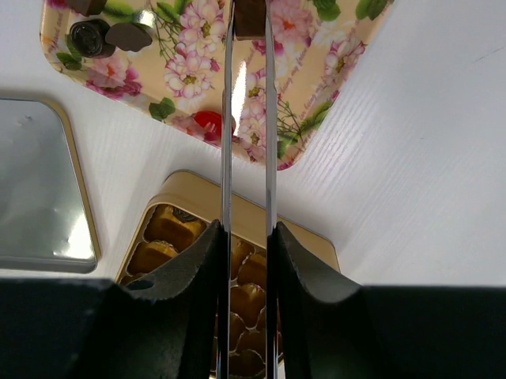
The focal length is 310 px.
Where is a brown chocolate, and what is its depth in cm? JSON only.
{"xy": [250, 12], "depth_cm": 13.5}
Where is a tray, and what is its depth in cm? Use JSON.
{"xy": [171, 80], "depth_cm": 24.2}
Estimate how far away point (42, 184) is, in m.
0.294
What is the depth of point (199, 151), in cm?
27.0
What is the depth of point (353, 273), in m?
0.321
